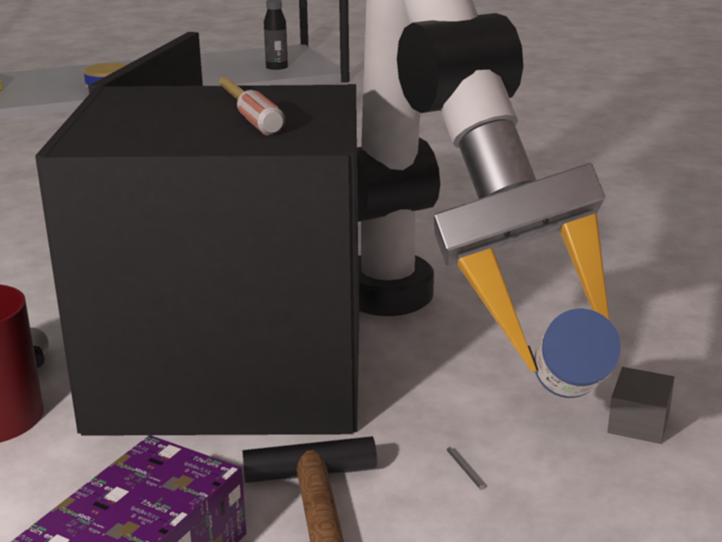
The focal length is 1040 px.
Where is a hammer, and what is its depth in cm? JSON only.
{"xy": [313, 476], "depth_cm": 82.6}
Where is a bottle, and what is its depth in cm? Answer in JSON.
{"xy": [577, 353], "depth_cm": 78.9}
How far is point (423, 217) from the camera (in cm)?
137.7
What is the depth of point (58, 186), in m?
0.823
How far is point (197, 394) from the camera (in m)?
0.906
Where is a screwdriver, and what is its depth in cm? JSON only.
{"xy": [256, 108], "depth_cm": 85.3}
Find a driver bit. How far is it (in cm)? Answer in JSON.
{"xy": [465, 468], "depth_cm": 86.8}
